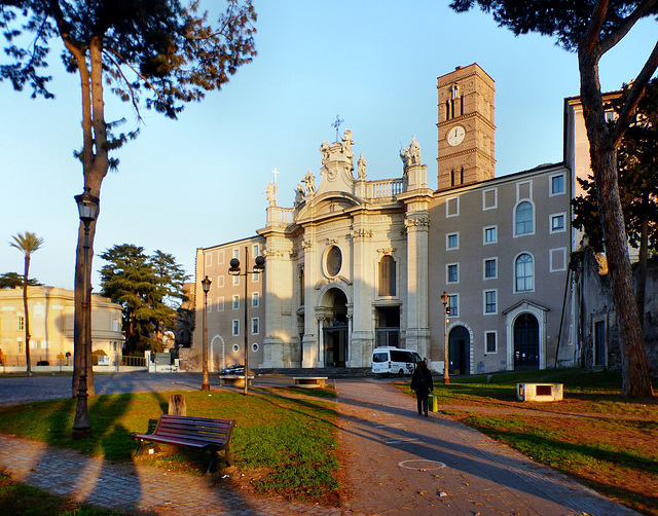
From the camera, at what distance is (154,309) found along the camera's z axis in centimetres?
6469

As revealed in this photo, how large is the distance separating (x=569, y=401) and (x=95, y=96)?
17490 millimetres

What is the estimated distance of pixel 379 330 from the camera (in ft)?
155

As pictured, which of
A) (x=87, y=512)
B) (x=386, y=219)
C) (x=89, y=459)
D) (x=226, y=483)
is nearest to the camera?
(x=87, y=512)

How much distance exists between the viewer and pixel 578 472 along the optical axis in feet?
28.1

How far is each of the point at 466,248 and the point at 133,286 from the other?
3815cm

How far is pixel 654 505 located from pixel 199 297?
59329 millimetres

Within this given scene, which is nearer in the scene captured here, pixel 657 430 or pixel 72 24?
pixel 657 430

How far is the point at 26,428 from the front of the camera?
42.4 ft

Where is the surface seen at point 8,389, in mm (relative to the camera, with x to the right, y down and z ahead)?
(-13192, 5399, 24516)

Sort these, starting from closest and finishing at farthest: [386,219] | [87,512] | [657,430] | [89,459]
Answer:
1. [87,512]
2. [89,459]
3. [657,430]
4. [386,219]

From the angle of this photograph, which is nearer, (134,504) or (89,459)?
(134,504)

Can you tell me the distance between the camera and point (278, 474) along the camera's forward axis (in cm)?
838

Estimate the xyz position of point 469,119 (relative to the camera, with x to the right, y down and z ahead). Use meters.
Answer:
(15.28, -15.06, 64.81)

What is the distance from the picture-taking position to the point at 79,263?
18766 millimetres

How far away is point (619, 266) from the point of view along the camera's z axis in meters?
17.1

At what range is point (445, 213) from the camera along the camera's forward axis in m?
43.7

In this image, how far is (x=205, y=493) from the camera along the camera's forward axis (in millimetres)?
7562

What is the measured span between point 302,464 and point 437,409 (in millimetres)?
8421

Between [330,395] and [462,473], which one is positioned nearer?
[462,473]

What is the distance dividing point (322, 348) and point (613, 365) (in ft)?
94.8

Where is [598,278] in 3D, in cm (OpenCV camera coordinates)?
(1240, 92, 2734)

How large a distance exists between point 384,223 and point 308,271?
321 inches
